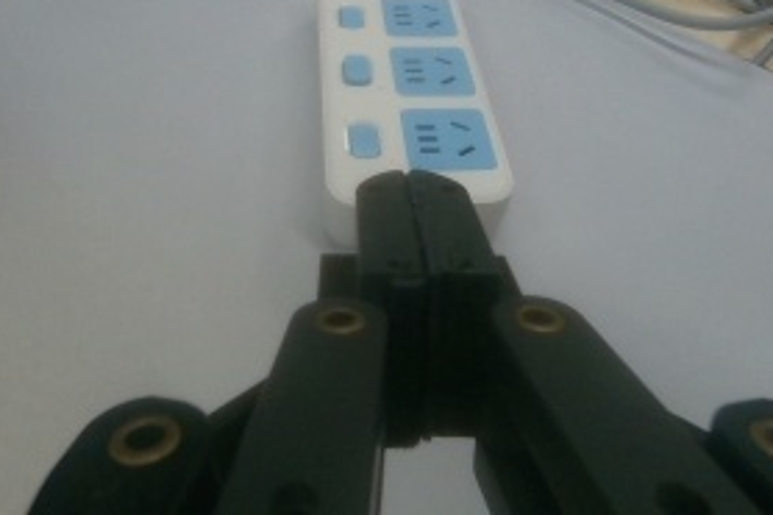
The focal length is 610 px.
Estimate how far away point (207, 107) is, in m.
0.289
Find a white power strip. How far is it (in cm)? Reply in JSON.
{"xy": [404, 98], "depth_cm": 25.4}
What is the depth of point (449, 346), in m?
0.080
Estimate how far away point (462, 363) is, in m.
0.080
